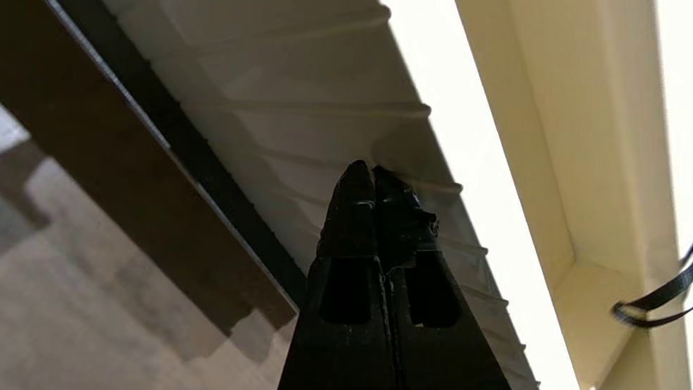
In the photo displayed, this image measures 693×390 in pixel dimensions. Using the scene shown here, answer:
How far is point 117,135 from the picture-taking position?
437mm

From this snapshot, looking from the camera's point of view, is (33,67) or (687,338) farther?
(33,67)

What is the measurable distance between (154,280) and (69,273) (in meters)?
0.083

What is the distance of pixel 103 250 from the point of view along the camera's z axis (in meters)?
0.443

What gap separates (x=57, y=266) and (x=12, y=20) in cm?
22.1

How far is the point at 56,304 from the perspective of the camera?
42.4 cm

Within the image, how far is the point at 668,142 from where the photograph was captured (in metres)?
0.190

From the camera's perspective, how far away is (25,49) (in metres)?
0.381

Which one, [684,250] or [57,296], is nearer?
[684,250]

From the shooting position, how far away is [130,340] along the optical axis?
473mm

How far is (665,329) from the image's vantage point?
243 mm

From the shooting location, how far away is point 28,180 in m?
0.396

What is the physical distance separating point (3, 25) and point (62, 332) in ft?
0.935

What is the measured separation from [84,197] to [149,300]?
129 mm

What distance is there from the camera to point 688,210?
0.678 ft

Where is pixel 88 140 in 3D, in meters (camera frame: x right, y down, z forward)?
(-0.246, -0.051, 0.422)

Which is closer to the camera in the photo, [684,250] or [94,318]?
[684,250]

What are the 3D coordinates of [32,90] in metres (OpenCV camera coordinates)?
(-0.277, -0.092, 0.388)

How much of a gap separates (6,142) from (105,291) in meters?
0.167

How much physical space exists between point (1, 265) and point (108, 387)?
16.9 cm

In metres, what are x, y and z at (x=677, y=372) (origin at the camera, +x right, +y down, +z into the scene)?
(0.190, 0.103, 0.265)
